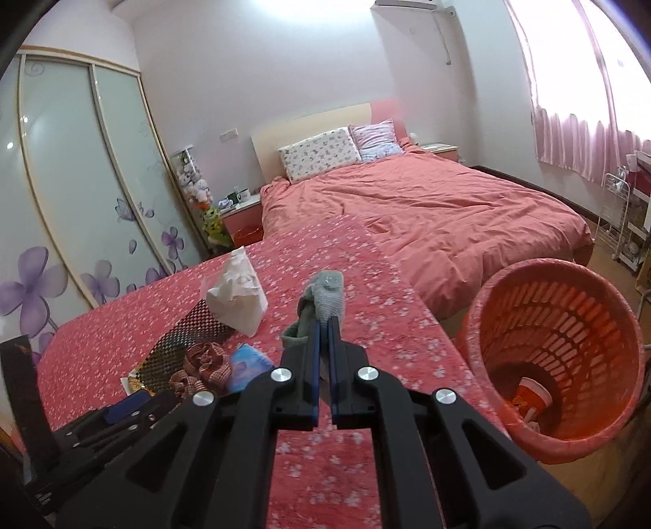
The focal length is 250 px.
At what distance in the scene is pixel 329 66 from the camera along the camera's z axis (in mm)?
1871

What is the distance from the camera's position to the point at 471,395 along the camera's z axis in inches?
6.48

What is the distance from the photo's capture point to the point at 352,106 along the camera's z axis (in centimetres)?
205.9

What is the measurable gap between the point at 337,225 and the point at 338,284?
39.3 centimetres

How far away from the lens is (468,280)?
637mm

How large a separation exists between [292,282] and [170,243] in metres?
1.915

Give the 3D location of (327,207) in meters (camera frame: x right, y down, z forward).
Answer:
(0.019, -0.329, 1.377)

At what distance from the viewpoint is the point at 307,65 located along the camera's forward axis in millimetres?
1836

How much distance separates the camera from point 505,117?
179.8 cm

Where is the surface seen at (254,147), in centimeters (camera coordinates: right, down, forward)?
(-64.2, -110.0, 208.7)

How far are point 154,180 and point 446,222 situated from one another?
2214 mm

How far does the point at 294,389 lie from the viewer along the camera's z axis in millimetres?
74

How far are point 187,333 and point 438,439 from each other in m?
0.326

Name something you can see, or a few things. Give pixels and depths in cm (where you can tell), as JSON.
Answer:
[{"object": "grey sock", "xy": [326, 298], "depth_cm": 12.5}, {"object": "red flowered cloth", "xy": [365, 326], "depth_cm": 27.0}, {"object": "wardrobe", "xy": [81, 183]}, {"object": "red paper cup", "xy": [533, 397]}, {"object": "orange basket", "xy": [541, 263]}, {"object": "wire rack", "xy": [618, 215]}]

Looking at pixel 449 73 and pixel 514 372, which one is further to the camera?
pixel 449 73

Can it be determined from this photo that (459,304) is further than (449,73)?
No

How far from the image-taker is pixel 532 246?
63.8 cm
